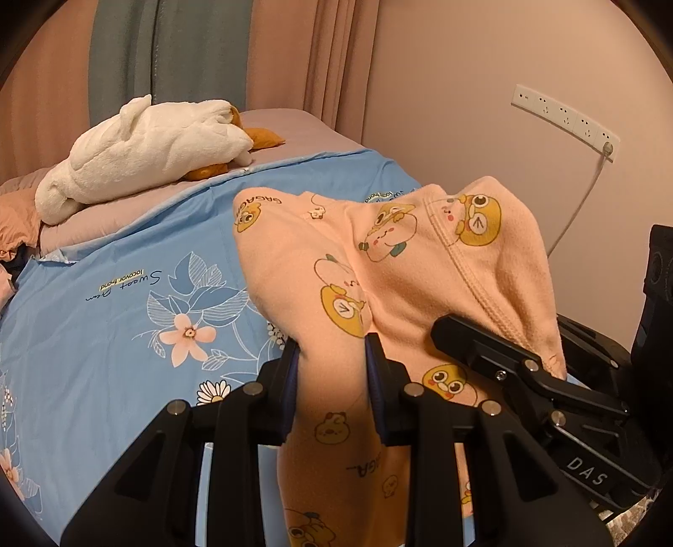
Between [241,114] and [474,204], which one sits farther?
[241,114]

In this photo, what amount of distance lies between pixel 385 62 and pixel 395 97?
0.237 metres

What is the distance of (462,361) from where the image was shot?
0.098 meters

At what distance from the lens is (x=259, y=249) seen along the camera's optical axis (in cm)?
12.4

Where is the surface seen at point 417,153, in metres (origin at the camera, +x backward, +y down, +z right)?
(-1.112, -0.587, 0.386)

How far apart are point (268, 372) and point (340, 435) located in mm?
36

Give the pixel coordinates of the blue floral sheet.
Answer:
[105,303]

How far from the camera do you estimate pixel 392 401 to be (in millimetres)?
73

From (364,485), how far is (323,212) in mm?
151

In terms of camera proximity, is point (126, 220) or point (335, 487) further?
point (126, 220)

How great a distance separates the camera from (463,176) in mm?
928

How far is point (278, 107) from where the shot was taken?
108.6cm

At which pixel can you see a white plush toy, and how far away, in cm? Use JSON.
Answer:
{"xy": [139, 147], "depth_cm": 36.0}

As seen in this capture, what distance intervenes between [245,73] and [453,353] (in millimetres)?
1359

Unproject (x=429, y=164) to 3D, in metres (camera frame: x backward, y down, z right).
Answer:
(-1.069, -0.514, 0.429)

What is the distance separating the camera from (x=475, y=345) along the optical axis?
91mm

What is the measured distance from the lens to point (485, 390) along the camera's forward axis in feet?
0.318

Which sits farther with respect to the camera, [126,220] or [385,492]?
[126,220]

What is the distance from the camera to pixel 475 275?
114 mm
